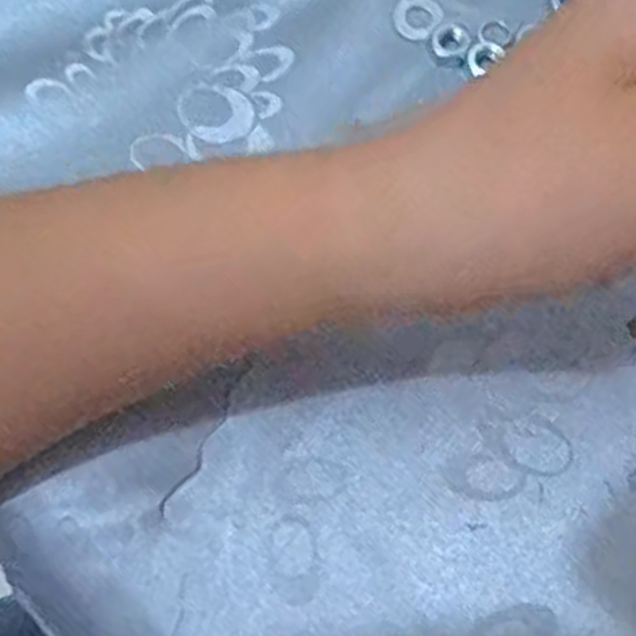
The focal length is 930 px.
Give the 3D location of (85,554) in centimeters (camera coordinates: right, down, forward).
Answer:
(-6.2, 6.4, 25.8)

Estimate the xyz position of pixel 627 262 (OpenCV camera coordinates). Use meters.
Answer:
(0.061, -0.011, 0.178)

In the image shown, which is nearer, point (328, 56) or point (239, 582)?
point (239, 582)

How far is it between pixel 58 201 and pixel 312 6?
0.422 feet

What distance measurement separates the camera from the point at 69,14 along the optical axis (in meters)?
0.305

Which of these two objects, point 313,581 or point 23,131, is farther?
point 23,131

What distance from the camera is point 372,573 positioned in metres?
0.251

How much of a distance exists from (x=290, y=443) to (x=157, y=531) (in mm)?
43

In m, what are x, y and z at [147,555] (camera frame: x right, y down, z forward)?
(-0.045, 0.064, 0.256)

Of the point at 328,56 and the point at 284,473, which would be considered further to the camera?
the point at 328,56

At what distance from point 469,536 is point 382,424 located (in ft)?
0.128

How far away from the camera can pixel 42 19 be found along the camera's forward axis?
12.01 inches

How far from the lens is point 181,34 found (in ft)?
1.000

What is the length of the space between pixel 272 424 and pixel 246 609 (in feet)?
0.163

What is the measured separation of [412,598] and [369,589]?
1.2 centimetres

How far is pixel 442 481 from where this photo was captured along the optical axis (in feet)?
0.846

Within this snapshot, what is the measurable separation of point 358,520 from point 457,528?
2.7 centimetres

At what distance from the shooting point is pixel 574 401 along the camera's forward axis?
263 mm

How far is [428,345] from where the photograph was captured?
26.8cm

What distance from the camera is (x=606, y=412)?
260 mm

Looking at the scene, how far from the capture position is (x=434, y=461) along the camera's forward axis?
0.259 m
